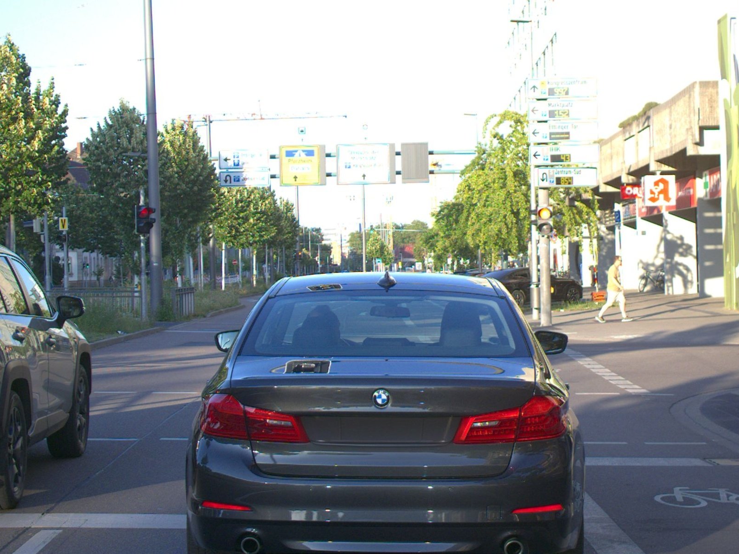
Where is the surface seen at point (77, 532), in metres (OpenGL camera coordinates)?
(-1.64, -1.42, -8.87)

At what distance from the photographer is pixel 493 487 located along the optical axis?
6.48 m

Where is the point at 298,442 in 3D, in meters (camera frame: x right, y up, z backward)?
(-0.30, -0.68, -6.57)

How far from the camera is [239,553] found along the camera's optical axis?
22.3ft

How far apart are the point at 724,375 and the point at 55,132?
17.3 meters

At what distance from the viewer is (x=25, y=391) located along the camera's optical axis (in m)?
9.78

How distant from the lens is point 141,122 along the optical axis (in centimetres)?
5154

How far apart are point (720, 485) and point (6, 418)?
4.92 meters

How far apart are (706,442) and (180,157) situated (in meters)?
39.8

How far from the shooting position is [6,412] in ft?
30.2

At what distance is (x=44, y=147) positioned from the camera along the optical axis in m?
33.5

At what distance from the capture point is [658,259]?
69.4 meters

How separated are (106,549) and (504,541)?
9.23 feet

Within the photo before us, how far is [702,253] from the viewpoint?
62.2 metres

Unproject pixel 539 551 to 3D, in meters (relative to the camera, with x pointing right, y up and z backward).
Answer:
(0.69, -1.12, -6.48)

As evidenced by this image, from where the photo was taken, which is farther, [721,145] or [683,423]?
[721,145]

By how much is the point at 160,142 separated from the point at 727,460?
40.2m

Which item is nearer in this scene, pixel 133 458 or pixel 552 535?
pixel 552 535

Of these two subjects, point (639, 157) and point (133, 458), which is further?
point (639, 157)

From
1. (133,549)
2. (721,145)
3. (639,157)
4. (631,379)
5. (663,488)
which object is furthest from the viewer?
(639,157)

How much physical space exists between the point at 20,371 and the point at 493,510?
4025 millimetres

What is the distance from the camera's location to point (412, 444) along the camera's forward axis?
6598 millimetres

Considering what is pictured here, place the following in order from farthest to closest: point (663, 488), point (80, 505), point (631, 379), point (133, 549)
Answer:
point (631, 379)
point (663, 488)
point (80, 505)
point (133, 549)
